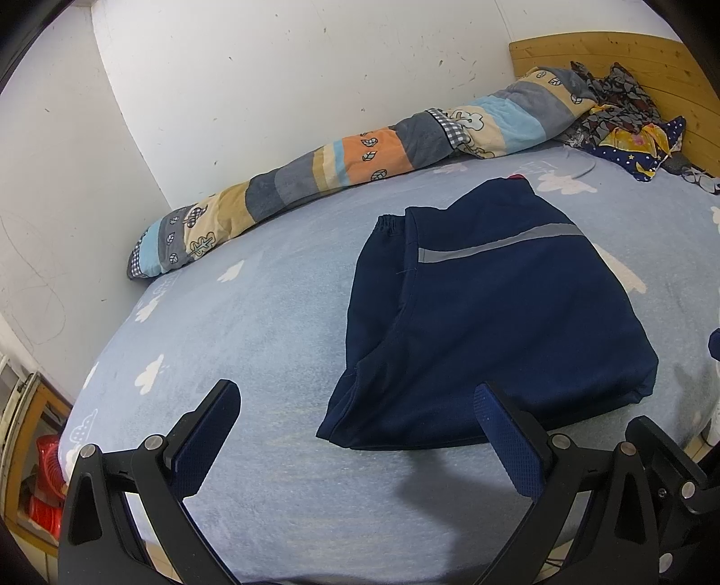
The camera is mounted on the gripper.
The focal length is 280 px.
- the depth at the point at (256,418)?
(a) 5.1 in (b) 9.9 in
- (b)
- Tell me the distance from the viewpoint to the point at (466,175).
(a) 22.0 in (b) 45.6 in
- (a)
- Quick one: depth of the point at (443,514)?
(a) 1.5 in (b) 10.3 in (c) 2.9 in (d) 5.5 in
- (d)
